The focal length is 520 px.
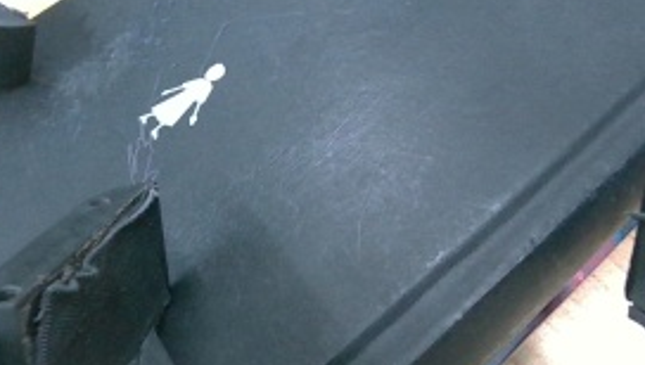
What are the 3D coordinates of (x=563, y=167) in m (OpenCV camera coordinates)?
(0.049, -0.003, 0.102)

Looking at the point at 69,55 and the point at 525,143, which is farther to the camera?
the point at 69,55

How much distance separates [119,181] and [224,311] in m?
0.03

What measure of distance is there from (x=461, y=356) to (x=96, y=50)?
114mm

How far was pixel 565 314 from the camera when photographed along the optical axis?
148 millimetres

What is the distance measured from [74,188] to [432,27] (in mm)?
90

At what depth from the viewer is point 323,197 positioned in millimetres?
109

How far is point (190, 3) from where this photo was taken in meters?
0.14

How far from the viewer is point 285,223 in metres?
0.11

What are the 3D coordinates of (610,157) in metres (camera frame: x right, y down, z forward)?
(0.059, -0.005, 0.102)

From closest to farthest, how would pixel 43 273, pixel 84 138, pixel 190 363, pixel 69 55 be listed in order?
pixel 43 273 → pixel 190 363 → pixel 84 138 → pixel 69 55

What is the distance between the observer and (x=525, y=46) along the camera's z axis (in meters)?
0.12

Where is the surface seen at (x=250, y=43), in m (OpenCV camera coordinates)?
(-0.017, -0.034, 0.127)

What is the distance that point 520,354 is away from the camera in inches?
5.74

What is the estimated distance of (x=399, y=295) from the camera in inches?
3.82

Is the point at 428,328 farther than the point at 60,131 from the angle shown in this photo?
No

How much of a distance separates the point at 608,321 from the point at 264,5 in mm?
132

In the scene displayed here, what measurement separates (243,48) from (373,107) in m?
0.04

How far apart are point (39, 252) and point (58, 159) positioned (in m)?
0.05

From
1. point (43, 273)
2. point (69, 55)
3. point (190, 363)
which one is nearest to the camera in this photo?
point (43, 273)

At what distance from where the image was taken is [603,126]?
0.344 ft

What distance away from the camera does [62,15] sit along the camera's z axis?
5.77 inches

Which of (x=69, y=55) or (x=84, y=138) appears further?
(x=69, y=55)
